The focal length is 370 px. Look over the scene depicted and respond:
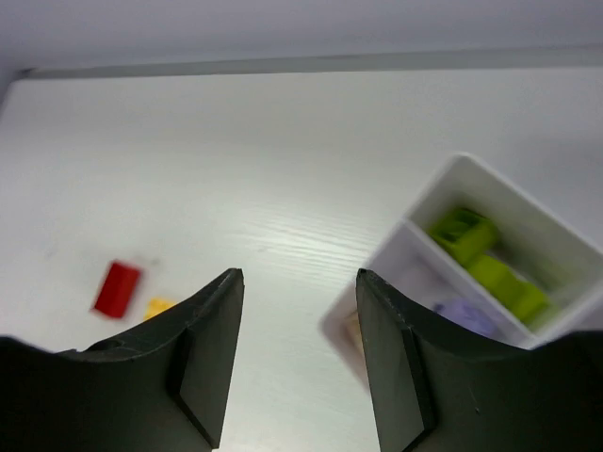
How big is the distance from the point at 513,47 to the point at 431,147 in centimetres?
12.7

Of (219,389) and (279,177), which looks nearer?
(219,389)

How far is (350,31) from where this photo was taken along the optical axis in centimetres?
39.5

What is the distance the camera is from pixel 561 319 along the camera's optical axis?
18.1 cm

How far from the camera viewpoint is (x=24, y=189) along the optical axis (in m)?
0.583

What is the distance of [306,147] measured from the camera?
40.4cm

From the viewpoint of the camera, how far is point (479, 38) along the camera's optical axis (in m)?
0.354

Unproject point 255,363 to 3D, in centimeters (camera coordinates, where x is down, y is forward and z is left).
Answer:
(13.3, 35.7, 4.1)

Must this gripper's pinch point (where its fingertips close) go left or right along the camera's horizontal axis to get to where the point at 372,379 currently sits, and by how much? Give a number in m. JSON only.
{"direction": "right", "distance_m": 0.023}

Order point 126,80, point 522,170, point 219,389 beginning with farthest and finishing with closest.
point 126,80 → point 522,170 → point 219,389

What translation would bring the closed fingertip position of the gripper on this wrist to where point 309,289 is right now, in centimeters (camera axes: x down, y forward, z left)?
(4.2, 20.8, -1.1)

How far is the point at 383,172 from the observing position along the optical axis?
0.362 metres

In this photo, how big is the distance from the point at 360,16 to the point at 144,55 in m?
0.342

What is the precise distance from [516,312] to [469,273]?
39 mm

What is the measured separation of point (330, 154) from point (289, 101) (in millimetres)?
92

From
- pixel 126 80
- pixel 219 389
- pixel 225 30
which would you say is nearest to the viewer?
pixel 219 389

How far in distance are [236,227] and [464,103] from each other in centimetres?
26.3

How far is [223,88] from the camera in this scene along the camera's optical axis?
18.76 inches

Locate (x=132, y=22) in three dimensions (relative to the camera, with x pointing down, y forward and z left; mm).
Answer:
(-263, 476, 215)

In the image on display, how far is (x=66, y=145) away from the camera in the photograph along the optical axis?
22.59 inches

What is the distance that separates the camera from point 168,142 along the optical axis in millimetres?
488

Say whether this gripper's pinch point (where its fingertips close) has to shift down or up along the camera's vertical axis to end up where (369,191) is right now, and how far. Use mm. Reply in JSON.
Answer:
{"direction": "up", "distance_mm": 53}

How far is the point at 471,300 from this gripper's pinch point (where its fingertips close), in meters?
0.168

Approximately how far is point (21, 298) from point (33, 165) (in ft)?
0.722

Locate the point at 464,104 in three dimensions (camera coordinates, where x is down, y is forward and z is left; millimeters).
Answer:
(-114, 350, -158)

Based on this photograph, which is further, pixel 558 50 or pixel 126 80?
pixel 126 80
